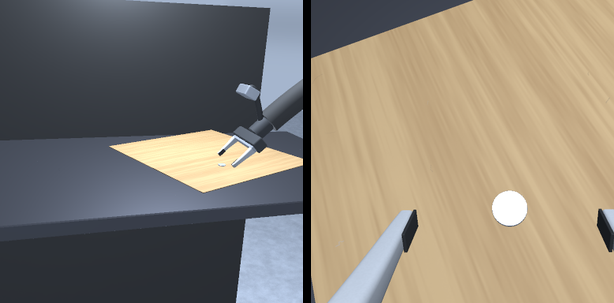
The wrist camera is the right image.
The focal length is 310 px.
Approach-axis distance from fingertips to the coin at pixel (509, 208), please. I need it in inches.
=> 0.5 in.
